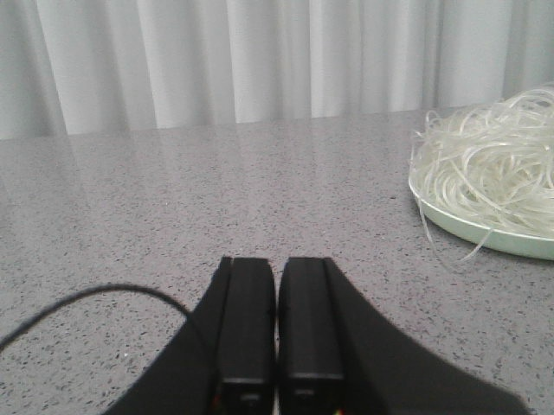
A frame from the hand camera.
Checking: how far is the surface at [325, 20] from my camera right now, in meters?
About 0.663 m.
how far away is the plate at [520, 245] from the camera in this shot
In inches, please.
About 10.5 in.
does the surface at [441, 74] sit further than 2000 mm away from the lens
No.
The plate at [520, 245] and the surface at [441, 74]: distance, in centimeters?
About 52.0 cm.
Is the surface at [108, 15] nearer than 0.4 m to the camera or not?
No.
